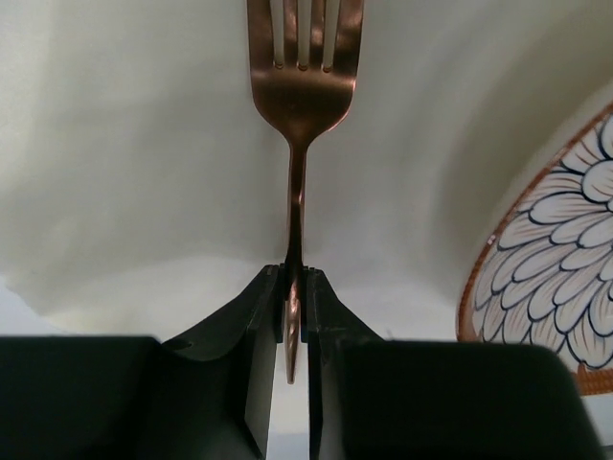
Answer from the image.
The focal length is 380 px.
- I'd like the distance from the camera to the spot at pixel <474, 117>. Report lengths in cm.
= 12.1
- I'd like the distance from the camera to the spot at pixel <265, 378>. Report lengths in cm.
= 11.3
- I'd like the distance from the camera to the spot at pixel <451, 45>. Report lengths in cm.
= 10.6
